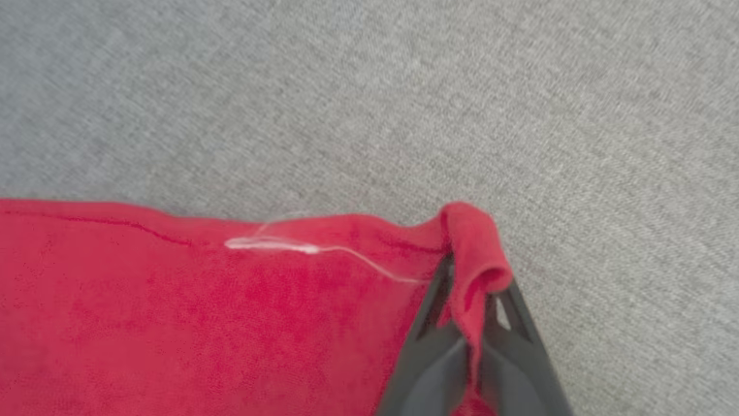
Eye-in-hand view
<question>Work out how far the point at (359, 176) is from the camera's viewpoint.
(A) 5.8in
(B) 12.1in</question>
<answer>(A) 5.8in</answer>
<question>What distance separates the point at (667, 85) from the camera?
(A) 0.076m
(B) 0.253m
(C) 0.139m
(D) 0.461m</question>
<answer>(C) 0.139m</answer>
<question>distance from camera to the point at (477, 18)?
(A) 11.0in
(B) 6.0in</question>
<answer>(B) 6.0in</answer>
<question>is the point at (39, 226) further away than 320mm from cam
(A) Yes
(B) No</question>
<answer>(B) No</answer>
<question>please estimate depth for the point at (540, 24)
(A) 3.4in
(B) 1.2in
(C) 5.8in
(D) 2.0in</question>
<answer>(C) 5.8in</answer>
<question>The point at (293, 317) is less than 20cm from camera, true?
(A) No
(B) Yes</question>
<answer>(B) Yes</answer>
